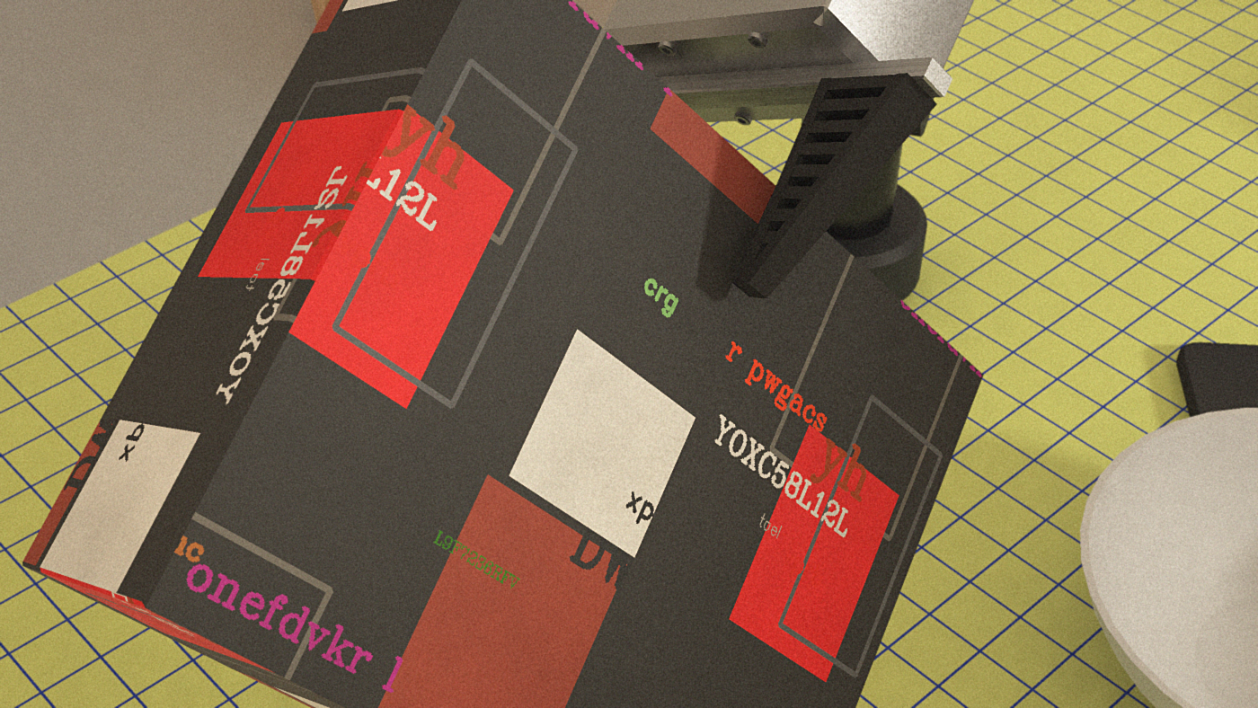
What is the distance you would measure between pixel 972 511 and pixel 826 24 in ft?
1.125

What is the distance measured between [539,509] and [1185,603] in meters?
0.373

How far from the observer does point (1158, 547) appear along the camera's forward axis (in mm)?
672

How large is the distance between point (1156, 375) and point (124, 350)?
459mm

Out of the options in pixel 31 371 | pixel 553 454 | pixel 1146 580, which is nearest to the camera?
pixel 553 454

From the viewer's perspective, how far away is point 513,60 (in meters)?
0.375

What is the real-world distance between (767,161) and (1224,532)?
0.317m

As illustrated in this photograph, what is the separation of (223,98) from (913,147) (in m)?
1.398

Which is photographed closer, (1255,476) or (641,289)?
(641,289)

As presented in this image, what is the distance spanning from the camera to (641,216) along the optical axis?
0.400 m

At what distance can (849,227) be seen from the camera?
2.582 feet

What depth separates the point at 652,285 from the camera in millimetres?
403

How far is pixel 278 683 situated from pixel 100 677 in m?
0.299

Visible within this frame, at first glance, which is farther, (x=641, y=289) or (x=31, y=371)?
(x=31, y=371)

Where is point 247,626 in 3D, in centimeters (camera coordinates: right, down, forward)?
(-7.4, 5.3, 33.9)

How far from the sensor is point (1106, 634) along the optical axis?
0.604m

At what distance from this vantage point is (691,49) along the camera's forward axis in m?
0.456

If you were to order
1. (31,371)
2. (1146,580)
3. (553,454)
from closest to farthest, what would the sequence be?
(553,454), (1146,580), (31,371)

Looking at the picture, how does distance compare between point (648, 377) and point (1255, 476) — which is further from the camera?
point (1255, 476)

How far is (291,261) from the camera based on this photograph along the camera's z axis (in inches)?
13.99

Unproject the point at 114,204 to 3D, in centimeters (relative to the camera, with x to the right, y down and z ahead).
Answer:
(-57.8, -16.8, 196.9)

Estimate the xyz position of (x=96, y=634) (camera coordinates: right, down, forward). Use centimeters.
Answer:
(-20.1, 10.6, 66.0)

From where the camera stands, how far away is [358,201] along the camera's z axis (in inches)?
13.83
